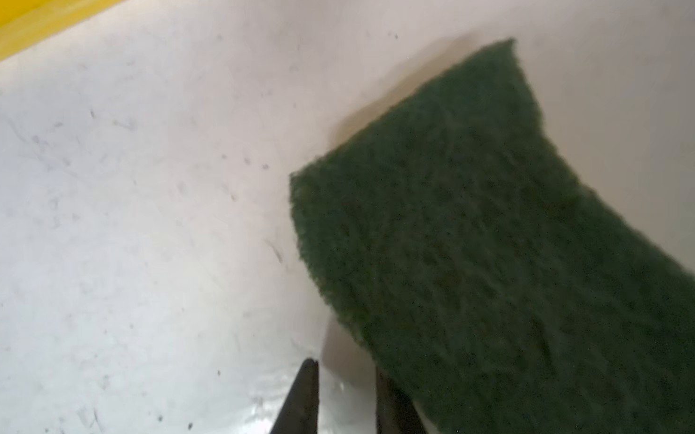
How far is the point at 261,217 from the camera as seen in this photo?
109 mm

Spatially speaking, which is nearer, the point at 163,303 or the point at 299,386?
the point at 299,386

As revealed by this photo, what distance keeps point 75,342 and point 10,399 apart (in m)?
0.04

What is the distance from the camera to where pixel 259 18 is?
0.340 ft

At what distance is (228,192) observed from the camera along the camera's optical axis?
110mm

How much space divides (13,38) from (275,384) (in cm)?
15.1

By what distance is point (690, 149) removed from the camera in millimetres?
85

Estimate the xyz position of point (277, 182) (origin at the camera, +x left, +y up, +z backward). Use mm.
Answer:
(23, 11, -107)

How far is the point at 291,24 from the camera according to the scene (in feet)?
0.34

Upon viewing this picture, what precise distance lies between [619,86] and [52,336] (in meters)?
0.21

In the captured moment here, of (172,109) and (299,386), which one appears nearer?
(299,386)

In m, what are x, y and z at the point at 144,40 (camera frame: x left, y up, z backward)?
(0.074, 0.060, -0.111)

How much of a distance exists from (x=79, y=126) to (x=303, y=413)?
12.4 centimetres

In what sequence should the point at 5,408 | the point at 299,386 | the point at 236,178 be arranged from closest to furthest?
the point at 299,386 < the point at 236,178 < the point at 5,408

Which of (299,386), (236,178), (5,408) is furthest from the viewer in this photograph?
(5,408)

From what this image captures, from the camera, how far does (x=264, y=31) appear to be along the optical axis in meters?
0.10

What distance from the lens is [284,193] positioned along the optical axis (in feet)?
0.35

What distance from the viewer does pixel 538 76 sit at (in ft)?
0.30

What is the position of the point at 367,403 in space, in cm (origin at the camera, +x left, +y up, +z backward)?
(-0.6, -5.6, -10.7)

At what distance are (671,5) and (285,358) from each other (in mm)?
151

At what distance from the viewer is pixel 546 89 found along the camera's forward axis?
0.297ft

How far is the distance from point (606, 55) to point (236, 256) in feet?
0.42

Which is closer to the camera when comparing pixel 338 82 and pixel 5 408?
pixel 338 82
